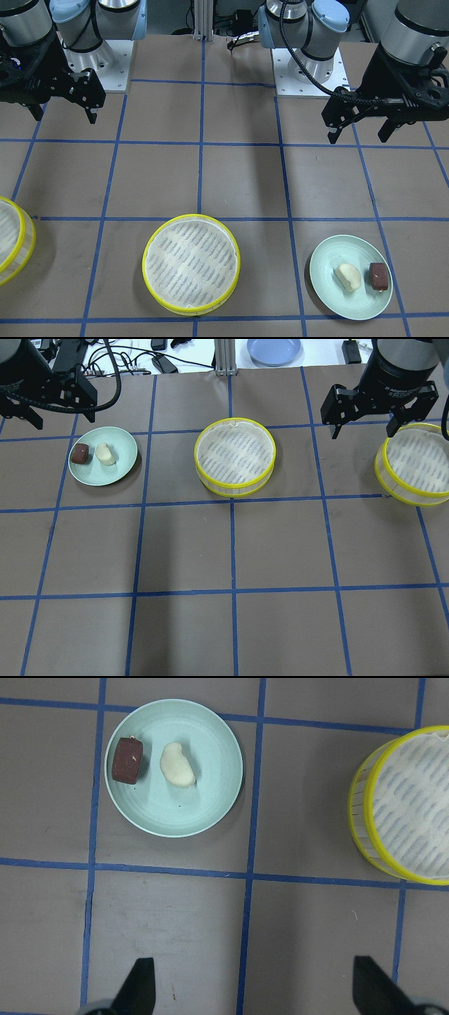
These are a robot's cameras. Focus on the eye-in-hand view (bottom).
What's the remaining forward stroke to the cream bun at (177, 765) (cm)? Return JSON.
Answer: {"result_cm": 30.8}
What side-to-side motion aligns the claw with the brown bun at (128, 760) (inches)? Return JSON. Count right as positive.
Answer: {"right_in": -5.8}
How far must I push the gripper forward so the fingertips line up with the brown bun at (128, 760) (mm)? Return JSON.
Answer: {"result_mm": 305}
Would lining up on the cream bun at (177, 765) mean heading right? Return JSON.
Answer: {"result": false}
